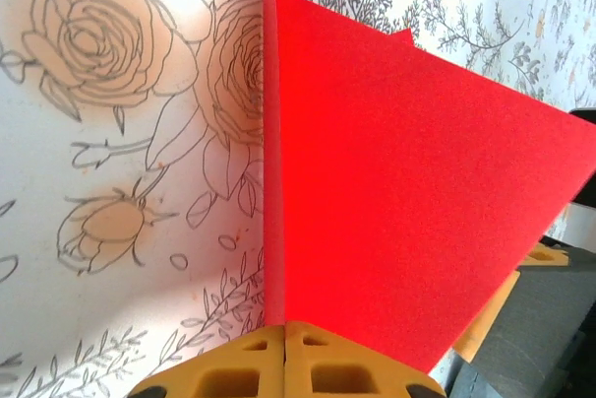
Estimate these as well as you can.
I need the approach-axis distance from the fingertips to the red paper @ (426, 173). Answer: about 3.0 cm
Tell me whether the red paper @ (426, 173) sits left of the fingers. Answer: nope
